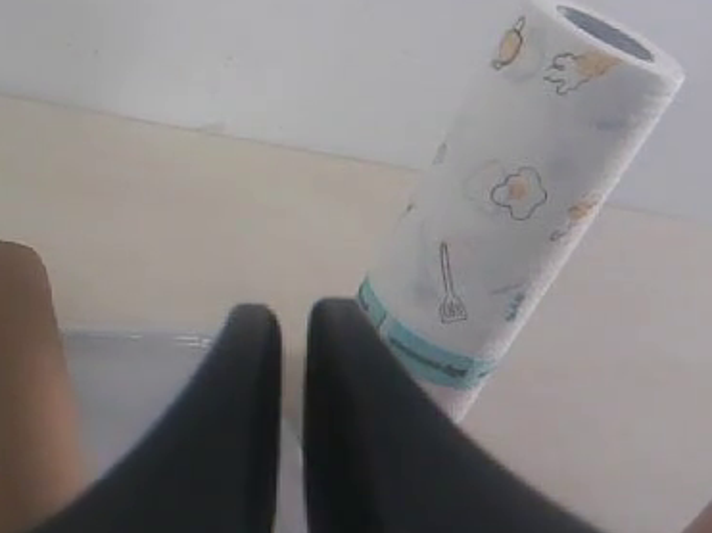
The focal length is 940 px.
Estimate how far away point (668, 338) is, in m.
0.753
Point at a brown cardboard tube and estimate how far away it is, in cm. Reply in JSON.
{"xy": [14, 463], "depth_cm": 34.3}
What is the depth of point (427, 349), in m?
0.459
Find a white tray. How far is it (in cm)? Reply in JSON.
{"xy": [129, 376], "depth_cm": 46.3}
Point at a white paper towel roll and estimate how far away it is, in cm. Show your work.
Pixel: (572, 92)
Endpoints: (436, 154), (574, 244)
Size in pixels = sqrt((574 - 436)^2 + (244 - 154)^2) = 165 px
True size: about 7.7 cm
Depth = focal length * true size / size in pixels = 940 * 7.7 / 165 = 43.9 cm
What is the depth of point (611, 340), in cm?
71.2
